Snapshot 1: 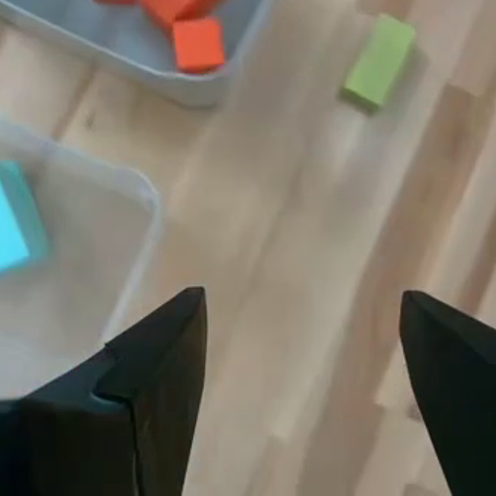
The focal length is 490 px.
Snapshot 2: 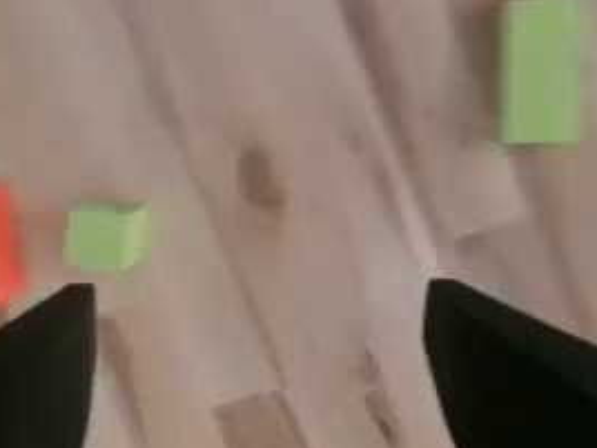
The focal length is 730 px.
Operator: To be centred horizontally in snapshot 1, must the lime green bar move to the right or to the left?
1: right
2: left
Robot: 2
